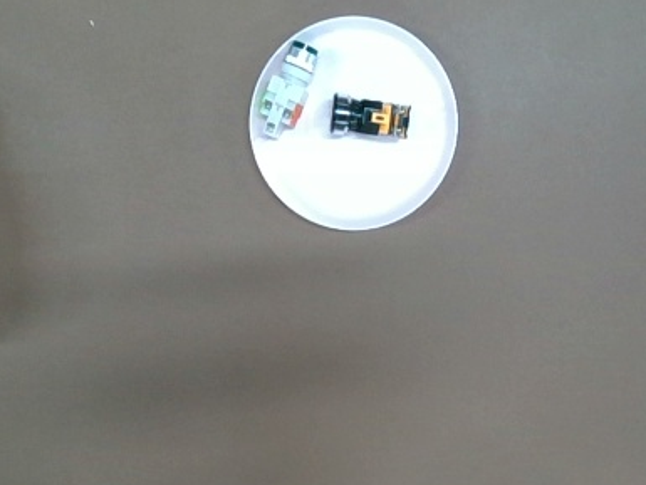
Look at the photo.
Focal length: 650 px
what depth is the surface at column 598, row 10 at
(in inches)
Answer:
22.3 in
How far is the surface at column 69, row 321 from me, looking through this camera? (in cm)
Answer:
65.1 cm
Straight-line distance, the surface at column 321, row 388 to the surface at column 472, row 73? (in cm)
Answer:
32.9 cm
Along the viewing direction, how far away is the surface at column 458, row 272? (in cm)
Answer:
60.8 cm
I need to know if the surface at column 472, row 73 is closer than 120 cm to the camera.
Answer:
yep
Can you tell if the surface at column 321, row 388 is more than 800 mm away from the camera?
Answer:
nope
